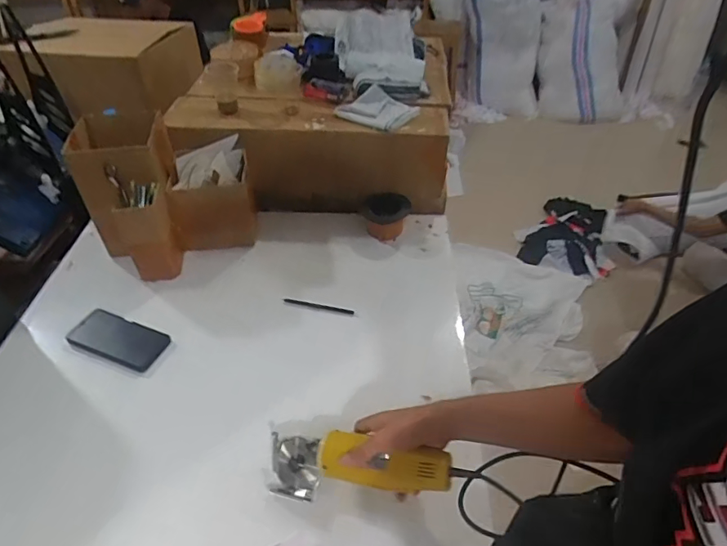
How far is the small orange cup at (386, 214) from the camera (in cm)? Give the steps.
Opposite edges: (361, 210), (410, 210)
Actual span across the view ≈ 10.8 cm
Span in pixels = 410 - 361 = 49 px
Focal length ≈ 500 px
Distance from the camera = focal length × actual span / span in pixels = 500 × 10.8 / 49 = 110.2 cm
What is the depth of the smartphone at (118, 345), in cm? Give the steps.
Opposite edges: (78, 323), (159, 356)
Actual span across the view ≈ 15.1 cm
Span in pixels = √((159 - 78)² + (356 - 323)²) = 87 px
Distance from the camera = focal length × actual span / span in pixels = 500 × 15.1 / 87 = 86.8 cm
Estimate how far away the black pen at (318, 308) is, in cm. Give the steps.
Opposite edges: (283, 300), (354, 313)
Actual span across the view ≈ 13.7 cm
Span in pixels = √((354 - 283)² + (313 - 300)²) = 72 px
Distance from the camera = focal length × actual span / span in pixels = 500 × 13.7 / 72 = 95.1 cm
